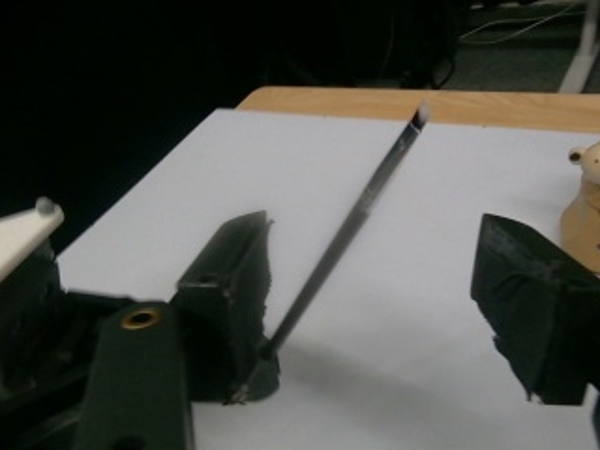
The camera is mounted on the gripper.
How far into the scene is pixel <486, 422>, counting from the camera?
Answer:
23.0 cm
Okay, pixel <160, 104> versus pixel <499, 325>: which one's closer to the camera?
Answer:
pixel <499, 325>
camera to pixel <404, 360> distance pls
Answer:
27.2 cm
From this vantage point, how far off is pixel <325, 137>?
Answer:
48.6 cm
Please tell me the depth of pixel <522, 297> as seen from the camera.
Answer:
7.6 cm
